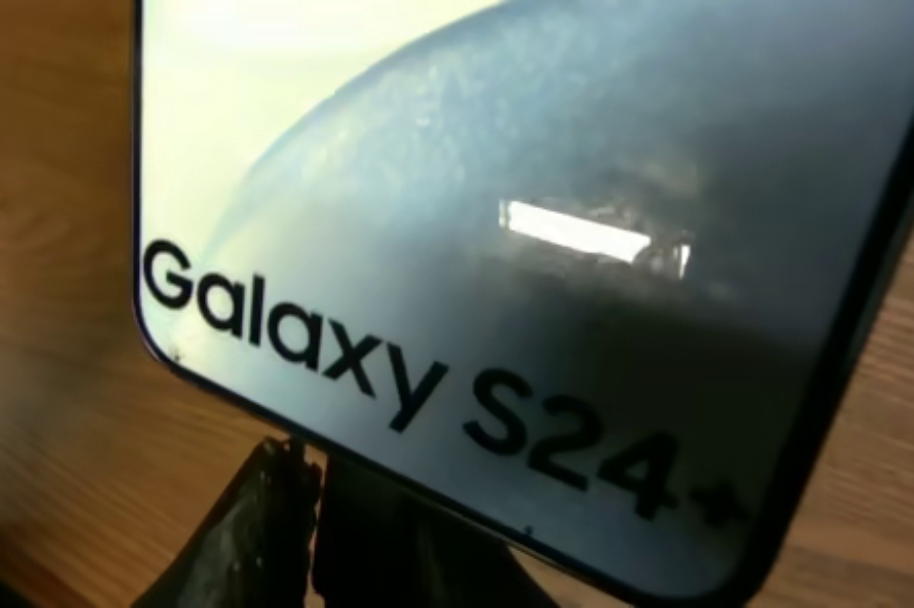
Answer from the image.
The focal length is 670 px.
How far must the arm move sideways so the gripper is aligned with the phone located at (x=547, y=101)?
Estimate: 1.6 cm right.
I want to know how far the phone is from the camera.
That's 5.6 cm.
